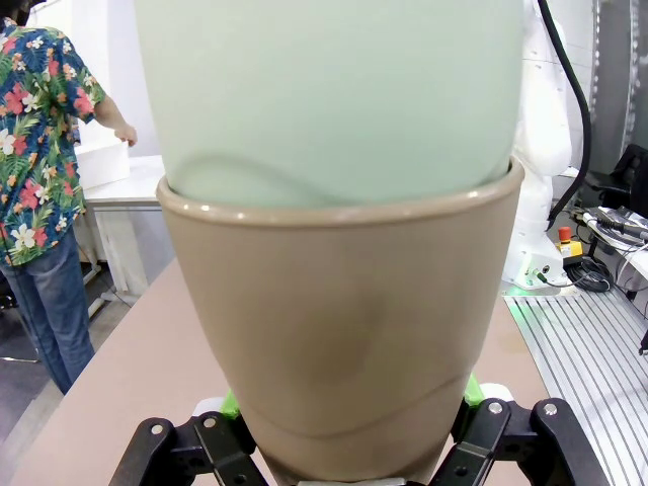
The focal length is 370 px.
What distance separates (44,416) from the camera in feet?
4.057

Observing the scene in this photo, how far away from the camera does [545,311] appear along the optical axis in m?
0.741

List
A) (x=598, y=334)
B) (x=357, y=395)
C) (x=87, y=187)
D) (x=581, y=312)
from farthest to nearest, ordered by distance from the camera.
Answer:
(x=87, y=187)
(x=581, y=312)
(x=598, y=334)
(x=357, y=395)

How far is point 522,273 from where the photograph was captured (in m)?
0.810

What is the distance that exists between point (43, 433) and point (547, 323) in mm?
920

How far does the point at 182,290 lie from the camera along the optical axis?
0.593 meters

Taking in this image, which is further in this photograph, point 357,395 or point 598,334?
point 598,334

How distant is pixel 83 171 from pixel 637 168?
10.615 feet

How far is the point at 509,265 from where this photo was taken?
833mm

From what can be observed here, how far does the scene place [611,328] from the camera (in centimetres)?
66.1

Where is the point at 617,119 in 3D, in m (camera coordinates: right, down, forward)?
(2.802, -1.242, 2.558)

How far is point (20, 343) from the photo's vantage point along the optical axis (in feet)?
5.330

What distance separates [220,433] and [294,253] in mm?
69

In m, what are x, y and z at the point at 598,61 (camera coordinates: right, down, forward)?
(2.861, -1.966, 2.688)

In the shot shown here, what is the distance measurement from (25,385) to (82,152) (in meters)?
1.300

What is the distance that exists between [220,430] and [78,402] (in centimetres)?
41.0

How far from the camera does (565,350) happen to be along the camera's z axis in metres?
0.619

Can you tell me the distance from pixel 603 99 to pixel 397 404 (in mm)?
4183

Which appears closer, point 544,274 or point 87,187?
point 544,274

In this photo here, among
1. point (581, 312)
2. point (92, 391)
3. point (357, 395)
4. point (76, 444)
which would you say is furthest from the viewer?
point (581, 312)

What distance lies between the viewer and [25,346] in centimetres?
160.5

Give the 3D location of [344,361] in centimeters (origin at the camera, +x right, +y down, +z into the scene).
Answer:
(0.3, 1.9, 6.1)

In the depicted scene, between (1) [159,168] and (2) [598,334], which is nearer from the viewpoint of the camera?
(2) [598,334]
